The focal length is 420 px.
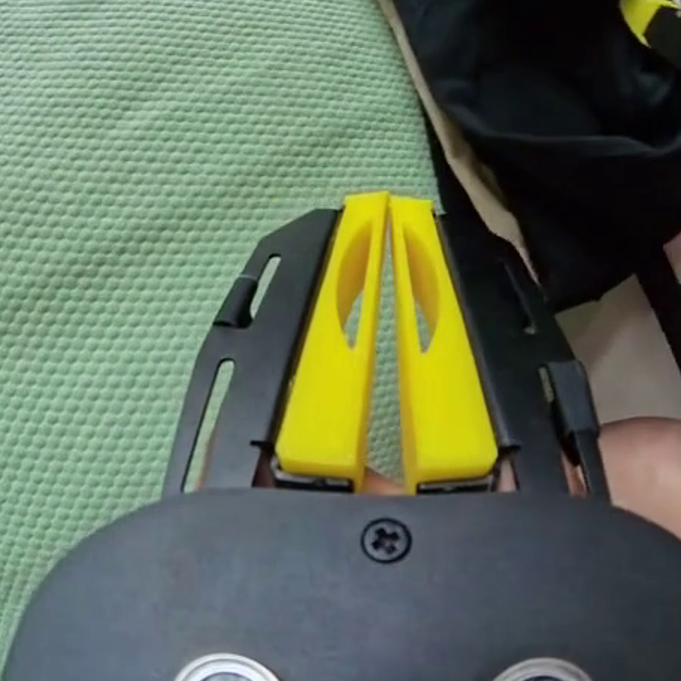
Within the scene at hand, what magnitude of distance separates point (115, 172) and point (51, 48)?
130 millimetres

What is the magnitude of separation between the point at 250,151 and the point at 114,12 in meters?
0.180

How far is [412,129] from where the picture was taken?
0.354 meters

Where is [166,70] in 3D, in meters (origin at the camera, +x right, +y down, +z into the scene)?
(-0.151, -0.208, 0.282)

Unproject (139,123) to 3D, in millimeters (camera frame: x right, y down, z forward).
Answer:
(-163, -158, 280)

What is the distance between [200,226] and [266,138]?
90mm

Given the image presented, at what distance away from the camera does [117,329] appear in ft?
0.954

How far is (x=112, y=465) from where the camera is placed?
0.953ft

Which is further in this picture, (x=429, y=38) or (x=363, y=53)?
(x=363, y=53)

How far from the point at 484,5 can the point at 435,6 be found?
1.63 inches

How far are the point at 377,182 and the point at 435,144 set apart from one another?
0.075 m

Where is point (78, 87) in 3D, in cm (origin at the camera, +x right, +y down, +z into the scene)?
(-21.8, -18.1, 25.9)

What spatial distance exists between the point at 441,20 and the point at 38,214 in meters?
0.349

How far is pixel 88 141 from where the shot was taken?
0.881ft

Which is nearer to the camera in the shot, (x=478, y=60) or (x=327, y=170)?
(x=478, y=60)

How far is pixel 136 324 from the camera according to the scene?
0.295 meters

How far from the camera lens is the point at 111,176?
10.94 inches

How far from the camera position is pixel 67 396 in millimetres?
279

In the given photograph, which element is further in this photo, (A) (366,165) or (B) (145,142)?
(A) (366,165)

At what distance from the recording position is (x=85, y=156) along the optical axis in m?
0.269

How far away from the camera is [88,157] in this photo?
0.270 meters
